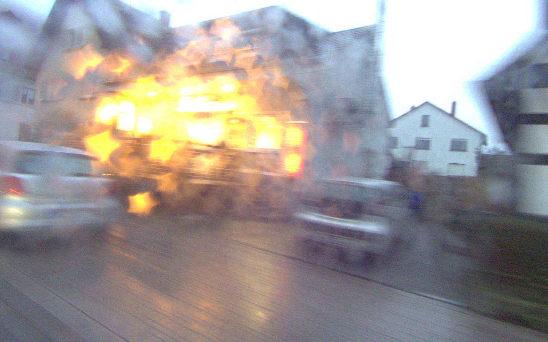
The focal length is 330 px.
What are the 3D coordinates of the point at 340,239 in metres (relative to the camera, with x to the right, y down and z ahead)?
(1.16, 1.16, 5.70)

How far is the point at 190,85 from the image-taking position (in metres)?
11.2

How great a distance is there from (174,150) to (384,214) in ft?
16.9

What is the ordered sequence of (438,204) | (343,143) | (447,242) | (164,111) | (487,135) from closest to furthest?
(447,242)
(438,204)
(343,143)
(164,111)
(487,135)

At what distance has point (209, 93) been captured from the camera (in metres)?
11.8

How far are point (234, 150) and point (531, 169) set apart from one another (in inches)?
324

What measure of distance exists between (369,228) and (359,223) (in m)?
0.20

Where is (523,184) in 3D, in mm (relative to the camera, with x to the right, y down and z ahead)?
(4345, 219, 5498)

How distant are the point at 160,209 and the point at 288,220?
11.6 ft

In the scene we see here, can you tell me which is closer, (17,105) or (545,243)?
(545,243)

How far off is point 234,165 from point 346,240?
450 centimetres

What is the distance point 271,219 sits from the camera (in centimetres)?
891

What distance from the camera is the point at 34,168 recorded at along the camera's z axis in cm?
473

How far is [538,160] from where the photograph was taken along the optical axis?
5.40 meters

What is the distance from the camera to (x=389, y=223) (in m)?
5.53

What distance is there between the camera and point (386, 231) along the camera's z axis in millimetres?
5377

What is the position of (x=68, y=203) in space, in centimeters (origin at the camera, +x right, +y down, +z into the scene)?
(-294, 45, 491)

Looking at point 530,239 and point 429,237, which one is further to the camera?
point 429,237

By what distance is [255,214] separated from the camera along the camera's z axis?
29.4 ft

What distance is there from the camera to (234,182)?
9286mm

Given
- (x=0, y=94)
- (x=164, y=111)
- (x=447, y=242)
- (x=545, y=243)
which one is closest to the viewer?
(x=545, y=243)

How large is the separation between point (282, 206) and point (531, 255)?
6823 millimetres

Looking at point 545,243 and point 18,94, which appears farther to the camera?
point 18,94
